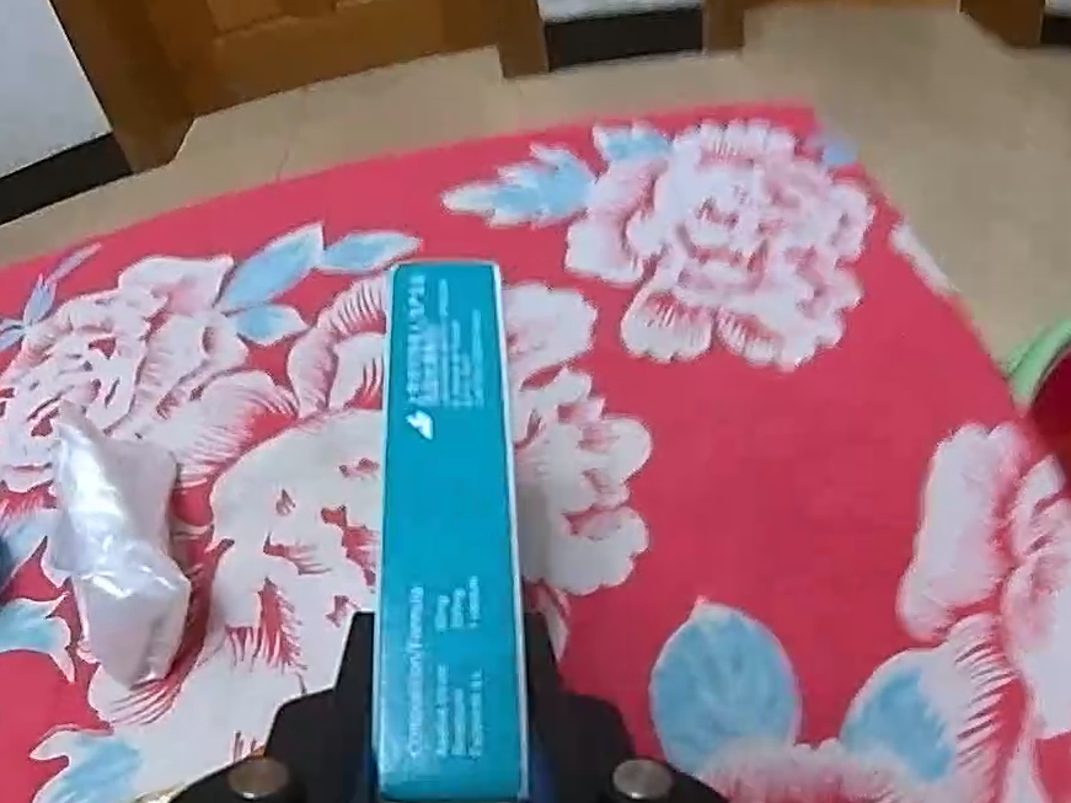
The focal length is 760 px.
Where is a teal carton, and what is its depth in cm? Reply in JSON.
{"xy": [450, 716], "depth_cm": 8.7}
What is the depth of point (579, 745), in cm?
8.5
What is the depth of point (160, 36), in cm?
151.3
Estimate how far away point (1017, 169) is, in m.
1.020
